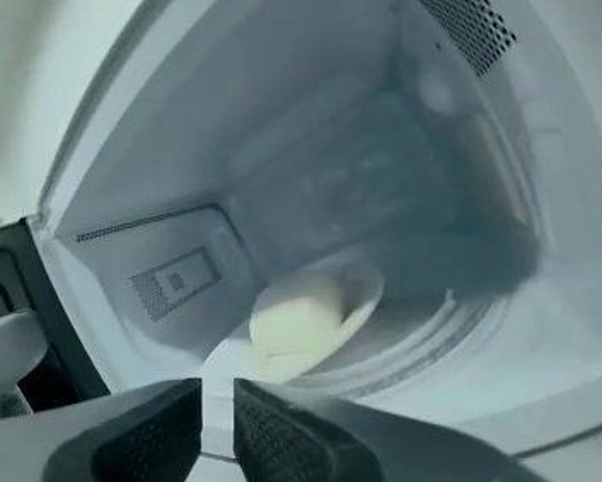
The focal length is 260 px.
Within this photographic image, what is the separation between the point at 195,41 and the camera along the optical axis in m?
0.09

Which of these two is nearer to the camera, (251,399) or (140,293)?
(251,399)

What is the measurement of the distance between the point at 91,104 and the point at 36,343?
123 millimetres

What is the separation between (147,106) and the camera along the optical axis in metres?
0.10

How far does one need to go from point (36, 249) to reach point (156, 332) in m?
0.14

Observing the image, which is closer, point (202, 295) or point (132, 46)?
point (132, 46)

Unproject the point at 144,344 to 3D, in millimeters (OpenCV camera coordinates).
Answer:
(-144, 101, 200)

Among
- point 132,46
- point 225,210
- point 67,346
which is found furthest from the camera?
point 225,210

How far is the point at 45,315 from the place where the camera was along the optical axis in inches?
5.11

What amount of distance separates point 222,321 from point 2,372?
270mm

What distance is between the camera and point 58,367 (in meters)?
0.13

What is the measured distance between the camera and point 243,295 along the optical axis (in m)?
0.36

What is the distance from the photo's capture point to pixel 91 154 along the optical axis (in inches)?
4.23

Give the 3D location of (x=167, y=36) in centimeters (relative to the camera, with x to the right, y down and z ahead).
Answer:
(-4.7, -8.4, 7.9)

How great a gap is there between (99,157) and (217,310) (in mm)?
246

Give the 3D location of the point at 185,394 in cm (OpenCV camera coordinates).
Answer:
(-3.9, 5.6, 7.6)

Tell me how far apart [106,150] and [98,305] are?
14.1 cm

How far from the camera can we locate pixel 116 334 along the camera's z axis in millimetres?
177

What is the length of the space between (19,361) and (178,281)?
23.0cm

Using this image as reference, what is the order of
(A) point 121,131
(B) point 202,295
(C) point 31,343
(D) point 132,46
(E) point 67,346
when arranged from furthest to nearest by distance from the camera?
(B) point 202,295 > (E) point 67,346 > (A) point 121,131 > (D) point 132,46 > (C) point 31,343

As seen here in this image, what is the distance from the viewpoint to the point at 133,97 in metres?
0.09

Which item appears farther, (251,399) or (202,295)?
(202,295)

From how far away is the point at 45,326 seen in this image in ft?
0.42
